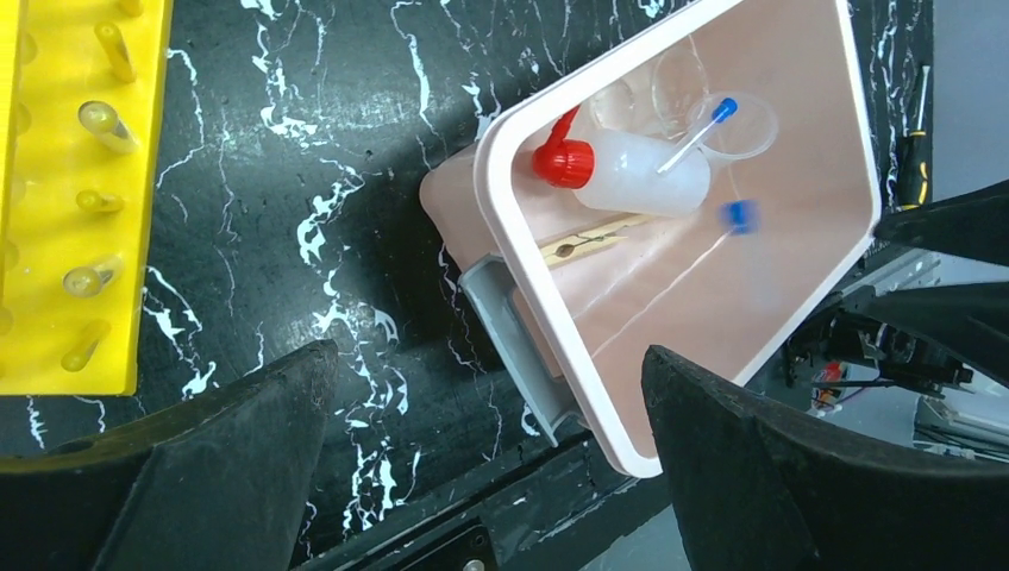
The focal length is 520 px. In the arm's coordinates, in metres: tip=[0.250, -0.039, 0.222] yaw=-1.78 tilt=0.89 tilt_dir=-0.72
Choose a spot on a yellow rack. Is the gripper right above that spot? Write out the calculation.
Yellow rack: pixel (82, 46)
Where the gripper would land: (321, 281)
Offset right in the image ≈ -0.108 m
Offset up in the image ≈ 0.120 m
Image right, in the arm's axes = (cos(yaw), sin(yaw)) = (cos(-1.78), sin(-1.78)) = (-0.208, -0.978)
Image up, in the arm's axes = (-sin(yaw), cos(yaw)) = (0.978, -0.208)
Move = offset right × image right + offset up × image up = -0.108 × (-0.208, -0.978) + 0.120 × (0.978, -0.208) = (0.140, 0.081) m
New position = tip + move = (0.250, -0.039) + (0.140, 0.081) = (0.390, 0.042) m
Length of the move = √(0.140² + 0.081²) = 0.162 m
Lined up (within 0.02 m)? 0.162 ≥ 0.02, so no
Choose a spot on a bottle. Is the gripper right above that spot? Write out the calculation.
Bottle: pixel (607, 165)
Where the gripper would land: (321, 281)
Offset right in the image ≈ 0.186 m
Offset up in the image ≈ 0.076 m
Image right, in the arm's axes = (cos(yaw), sin(yaw)) = (cos(-1.78), sin(-1.78)) = (-0.208, -0.978)
Image up, in the arm's axes = (-sin(yaw), cos(yaw)) = (0.978, -0.208)
Move = offset right × image right + offset up × image up = 0.186 × (-0.208, -0.978) + 0.076 × (0.978, -0.208) = (0.036, -0.198) m
New position = tip + move = (0.250, -0.039) + (0.036, -0.198) = (0.286, -0.237) m
Length of the move = √(0.036² + (-0.198)²) = 0.201 m
Lined up (within 0.02 m)? 0.201 ≥ 0.02, so no
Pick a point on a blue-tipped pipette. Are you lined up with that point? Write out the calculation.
Blue-tipped pipette: pixel (702, 130)
Where the gripper would land: (321, 281)
Offset right in the image ≈ 0.263 m
Offset up in the image ≈ 0.106 m
Image right, in the arm's axes = (cos(yaw), sin(yaw)) = (cos(-1.78), sin(-1.78)) = (-0.208, -0.978)
Image up, in the arm's axes = (-sin(yaw), cos(yaw)) = (0.978, -0.208)
Move = offset right × image right + offset up × image up = 0.263 × (-0.208, -0.978) + 0.106 × (0.978, -0.208) = (0.049, -0.279) m
New position = tip + move = (0.250, -0.039) + (0.049, -0.279) = (0.299, -0.318) m
Length of the move = √(0.049² + (-0.279)²) = 0.283 m
Lined up (within 0.02 m)? 0.283 ≥ 0.02, so no
